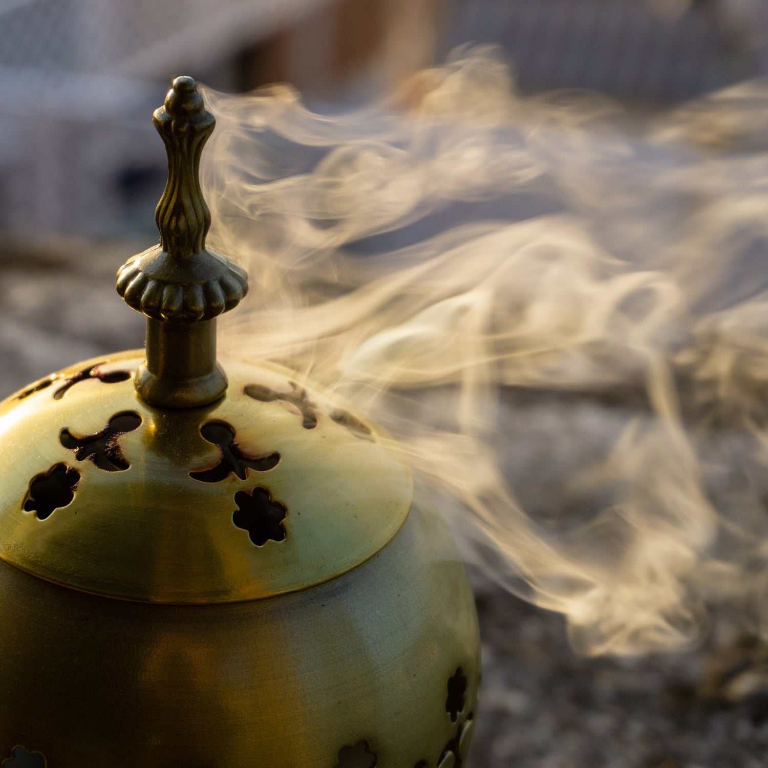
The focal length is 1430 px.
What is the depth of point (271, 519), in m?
0.21
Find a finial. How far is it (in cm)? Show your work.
Position in the image: (182, 268)
Opposite edges: (179, 406), (184, 77)
Apparent size = sqrt((184 - 179)^2 + (406 - 77)^2) = 329 px
Real size ≈ 4.7 cm
Depth = focal length * real size / apparent size = 1430 * 4.7 / 329 = 20.4 cm
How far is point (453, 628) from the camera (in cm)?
21.8
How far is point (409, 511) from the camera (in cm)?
21.9
